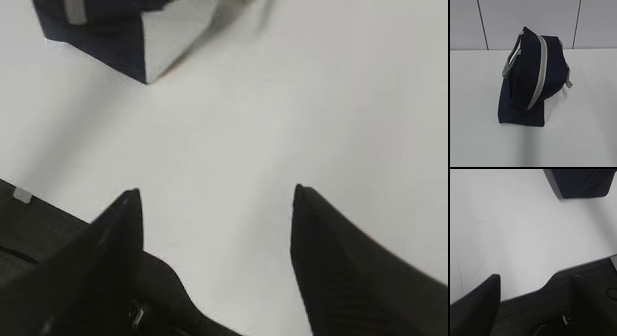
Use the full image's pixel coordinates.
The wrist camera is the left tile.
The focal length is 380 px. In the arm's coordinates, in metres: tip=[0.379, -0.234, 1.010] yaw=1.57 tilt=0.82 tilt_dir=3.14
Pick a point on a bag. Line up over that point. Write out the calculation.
Bag: at (103, 4)
Where the gripper would land: (210, 265)
Gap right in the picture ≈ -0.091 m
Gap up in the picture ≈ 0.204 m
Picture right, in the arm's axes = (cos(yaw), sin(yaw)) = (cos(1.57), sin(1.57)) = (0.001, 1.000)
Picture up, in the arm's axes = (-sin(yaw), cos(yaw)) = (-1.000, 0.001)
Move = gap right × picture right + gap up × picture up = -0.091 × (0.001, 1.000) + 0.204 × (-1.000, 0.001) = (-0.204, -0.091) m
New position = tip + move = (0.379, -0.234) + (-0.204, -0.091) = (0.175, -0.325) m
Distance to move = √((-0.204)² + (-0.091)²) = 0.223 m
Lined up before moving (within 0.02 m)? 0.223 ≥ 0.02, so no
